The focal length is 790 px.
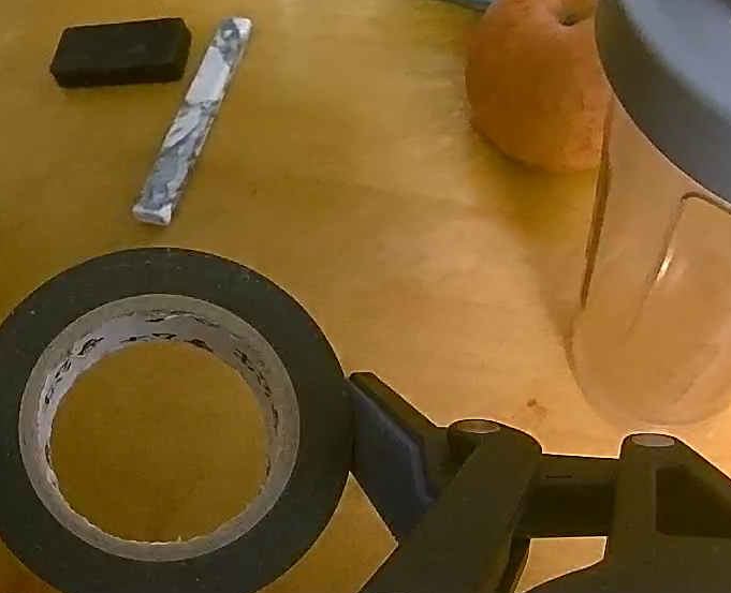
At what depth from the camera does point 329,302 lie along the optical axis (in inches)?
12.35

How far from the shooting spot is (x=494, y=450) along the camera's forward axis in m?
0.101

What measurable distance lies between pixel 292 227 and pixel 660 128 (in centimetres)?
20.6

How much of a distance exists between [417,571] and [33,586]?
0.809 ft

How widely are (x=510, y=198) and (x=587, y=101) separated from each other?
0.190ft

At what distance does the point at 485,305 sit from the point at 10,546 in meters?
0.217

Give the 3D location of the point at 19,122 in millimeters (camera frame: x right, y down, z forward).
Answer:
(-174, -88, 376)

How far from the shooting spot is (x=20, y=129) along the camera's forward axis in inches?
14.73

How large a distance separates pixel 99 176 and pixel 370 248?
13.3 cm

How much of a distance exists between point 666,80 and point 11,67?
0.372 meters

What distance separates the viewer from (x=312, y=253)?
0.325 m

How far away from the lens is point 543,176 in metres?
0.330

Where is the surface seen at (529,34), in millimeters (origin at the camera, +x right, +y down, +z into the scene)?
(64, -94, 285)

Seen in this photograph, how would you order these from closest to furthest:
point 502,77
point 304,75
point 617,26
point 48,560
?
point 48,560
point 617,26
point 502,77
point 304,75

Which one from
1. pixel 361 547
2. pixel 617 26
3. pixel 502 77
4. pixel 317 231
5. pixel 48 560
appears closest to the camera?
pixel 48 560

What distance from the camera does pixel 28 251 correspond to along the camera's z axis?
1.111 ft

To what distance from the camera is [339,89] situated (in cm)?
36.2

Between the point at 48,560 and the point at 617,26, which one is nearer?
the point at 48,560

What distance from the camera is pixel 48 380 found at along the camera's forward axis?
13.3cm

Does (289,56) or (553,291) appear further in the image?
(289,56)

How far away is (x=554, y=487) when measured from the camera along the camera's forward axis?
0.099 meters

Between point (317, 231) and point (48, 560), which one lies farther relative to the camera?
point (317, 231)

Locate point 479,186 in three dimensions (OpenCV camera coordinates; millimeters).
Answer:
(48, -44, 331)
